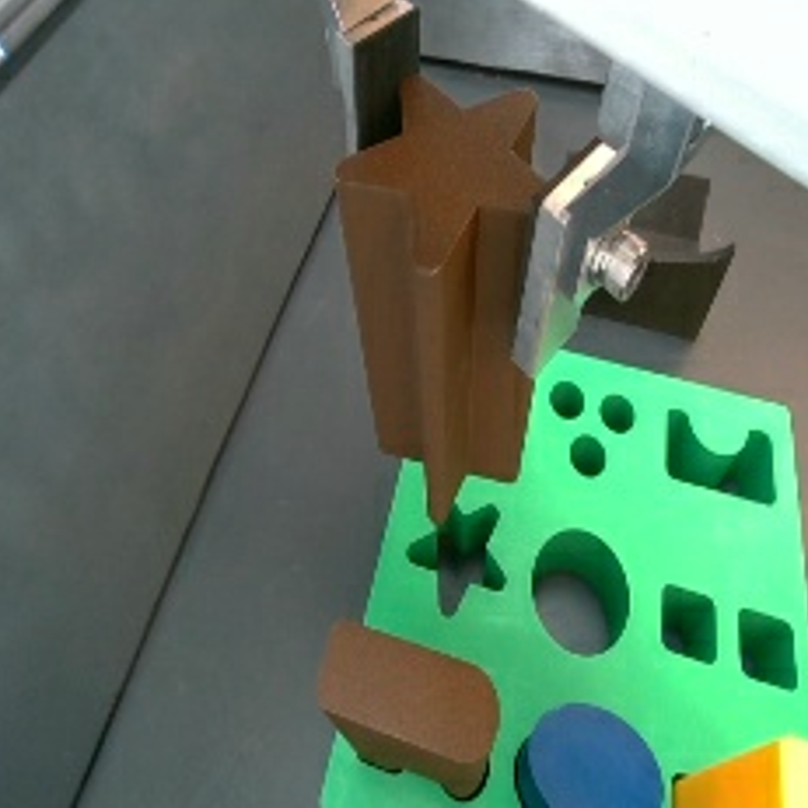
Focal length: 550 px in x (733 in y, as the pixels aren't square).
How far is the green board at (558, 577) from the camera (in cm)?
30.4
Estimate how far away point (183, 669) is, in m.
0.337
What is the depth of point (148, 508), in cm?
35.7
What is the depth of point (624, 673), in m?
0.278
